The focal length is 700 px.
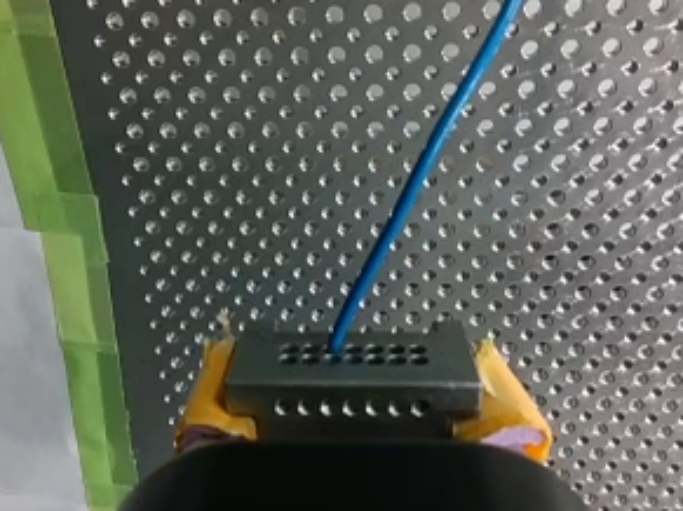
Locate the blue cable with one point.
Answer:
[418, 176]

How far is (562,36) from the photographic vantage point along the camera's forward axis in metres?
0.360

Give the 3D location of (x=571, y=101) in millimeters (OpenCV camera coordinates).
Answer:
(121, -81, 373)

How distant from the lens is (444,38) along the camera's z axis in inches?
14.46

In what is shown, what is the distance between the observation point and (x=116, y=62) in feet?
1.297

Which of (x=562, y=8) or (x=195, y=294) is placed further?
(x=195, y=294)

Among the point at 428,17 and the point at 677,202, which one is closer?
the point at 428,17

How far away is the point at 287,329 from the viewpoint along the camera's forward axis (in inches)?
17.92

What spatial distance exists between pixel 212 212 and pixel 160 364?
12.4 centimetres

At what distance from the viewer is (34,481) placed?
0.552 meters

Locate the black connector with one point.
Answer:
(353, 373)

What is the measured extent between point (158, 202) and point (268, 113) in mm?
91

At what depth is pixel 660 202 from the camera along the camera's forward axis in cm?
39.1

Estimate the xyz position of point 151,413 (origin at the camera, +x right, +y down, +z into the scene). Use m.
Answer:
(-0.135, 0.113, 0.502)

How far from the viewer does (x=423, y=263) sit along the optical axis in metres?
0.424

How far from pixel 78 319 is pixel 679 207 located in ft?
1.241

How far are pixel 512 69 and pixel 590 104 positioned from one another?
45 mm

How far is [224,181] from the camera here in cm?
42.1

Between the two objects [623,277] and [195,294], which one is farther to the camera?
[195,294]
